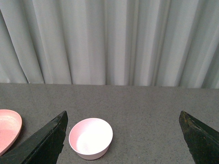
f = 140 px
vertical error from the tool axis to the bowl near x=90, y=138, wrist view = Down 29 cm
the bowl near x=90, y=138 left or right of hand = Left
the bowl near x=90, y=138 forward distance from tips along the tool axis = 20 cm
